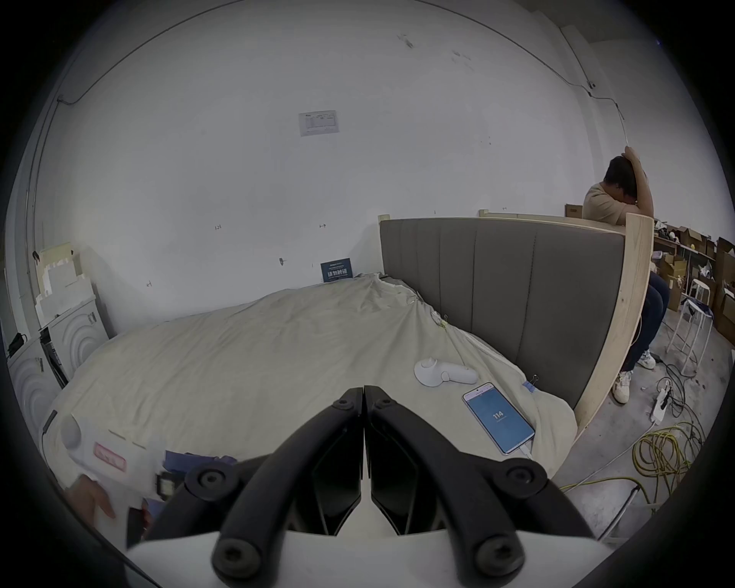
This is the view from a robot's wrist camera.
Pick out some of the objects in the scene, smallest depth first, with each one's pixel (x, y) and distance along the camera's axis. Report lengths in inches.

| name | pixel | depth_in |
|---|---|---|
| smartphone | [506, 426] | 10.8 |
| grey upholstered headboard | [543, 296] | 11.5 |
| white handheld device | [430, 372] | 16.3 |

